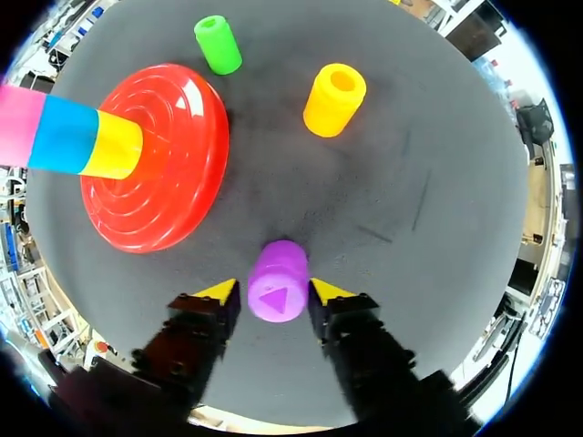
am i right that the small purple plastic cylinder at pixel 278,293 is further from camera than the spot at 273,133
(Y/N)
N
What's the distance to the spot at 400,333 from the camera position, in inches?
5.6 in
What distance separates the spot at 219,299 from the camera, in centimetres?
8.2 cm
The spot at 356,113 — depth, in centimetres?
12.8 cm
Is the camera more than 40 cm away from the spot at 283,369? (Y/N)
N
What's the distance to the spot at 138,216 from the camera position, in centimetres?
11.5 cm
